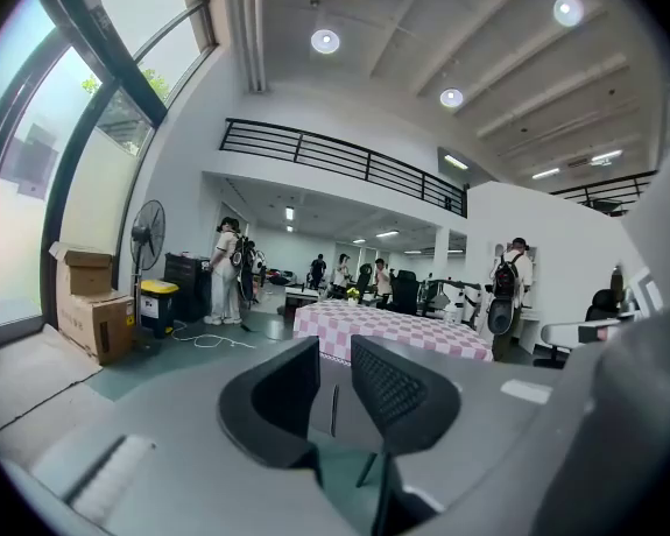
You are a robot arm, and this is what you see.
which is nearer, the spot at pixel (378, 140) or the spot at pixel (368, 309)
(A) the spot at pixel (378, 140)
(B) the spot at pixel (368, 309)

B

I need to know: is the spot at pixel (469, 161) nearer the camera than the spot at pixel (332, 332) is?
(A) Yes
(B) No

B

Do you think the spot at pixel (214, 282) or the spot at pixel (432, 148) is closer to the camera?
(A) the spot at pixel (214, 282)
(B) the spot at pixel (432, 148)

A

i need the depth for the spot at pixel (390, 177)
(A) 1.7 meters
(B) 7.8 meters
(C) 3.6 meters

C

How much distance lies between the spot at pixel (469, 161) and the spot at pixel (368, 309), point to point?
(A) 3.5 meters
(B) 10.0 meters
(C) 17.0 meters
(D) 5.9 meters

D

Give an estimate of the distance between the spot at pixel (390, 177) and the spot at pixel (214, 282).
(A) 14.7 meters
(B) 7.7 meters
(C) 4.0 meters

C

